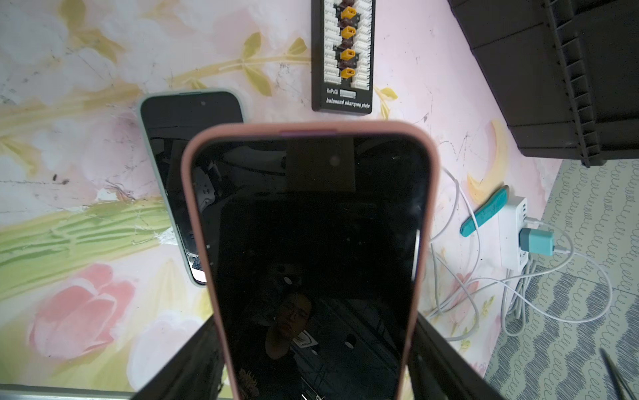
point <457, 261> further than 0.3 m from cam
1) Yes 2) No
1) Yes
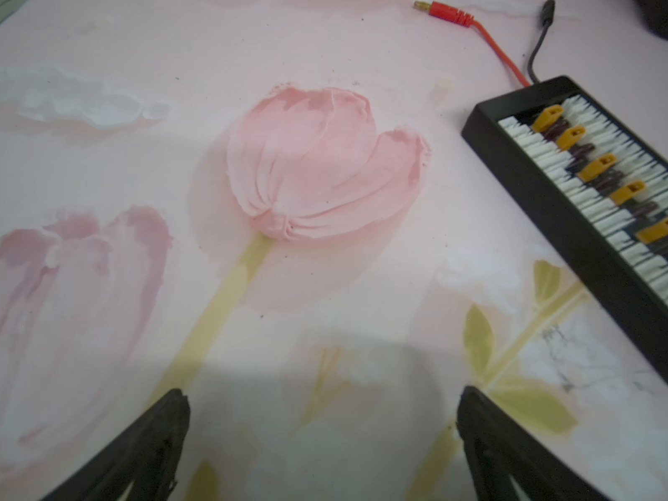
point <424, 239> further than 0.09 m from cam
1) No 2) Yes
2) Yes
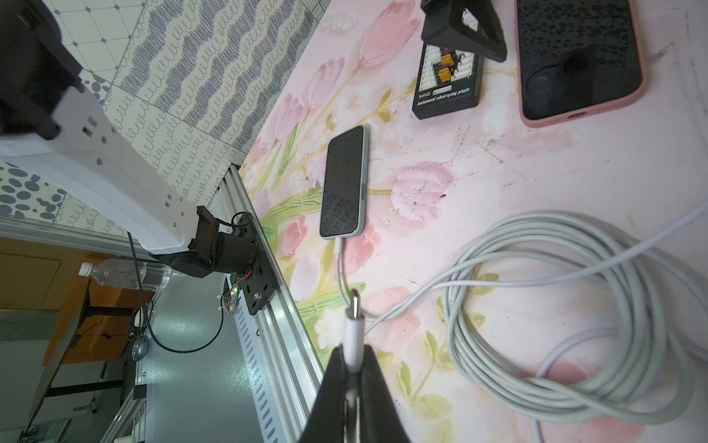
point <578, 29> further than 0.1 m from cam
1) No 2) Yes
2) Yes
